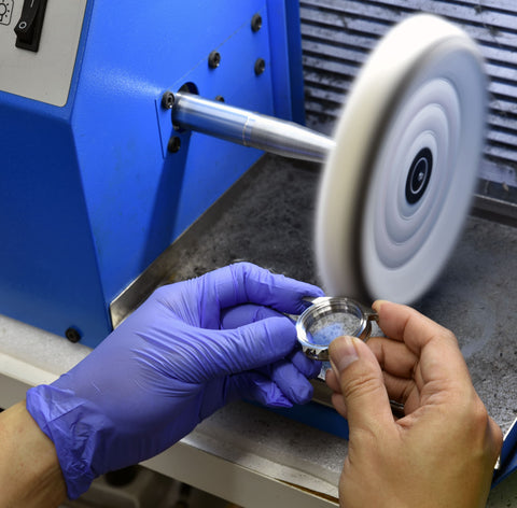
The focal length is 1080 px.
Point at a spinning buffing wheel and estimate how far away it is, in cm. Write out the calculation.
Position in the image: (382, 158)
Edges: (324, 287), (447, 23)
Size in the image = √((447 − 324)² + (287 − 23)²) = 291 px
True size ≈ 15.2 cm
Depth = focal length × true size ÷ size in the image = 1080 × 15.2 ÷ 291 = 56.4 cm
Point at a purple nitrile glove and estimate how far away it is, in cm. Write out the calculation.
Position in the image: (176, 370)
Edges: (53, 439), (318, 288)
Size in the image = √((318 − 53)² + (439 − 288)²) = 305 px
True size ≈ 16.7 cm
Depth = focal length × true size ÷ size in the image = 1080 × 16.7 ÷ 305 = 59.1 cm
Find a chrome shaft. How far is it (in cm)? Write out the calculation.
Position in the image: (250, 128)
Edges: (172, 107), (330, 150)
Size in the image = √((330 − 172)² + (150 − 107)²) = 164 px
True size ≈ 9.7 cm
Depth = focal length × true size ÷ size in the image = 1080 × 9.7 ÷ 164 = 63.9 cm
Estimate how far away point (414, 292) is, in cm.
63.5
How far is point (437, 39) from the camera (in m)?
0.52
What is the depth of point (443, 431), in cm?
52.3
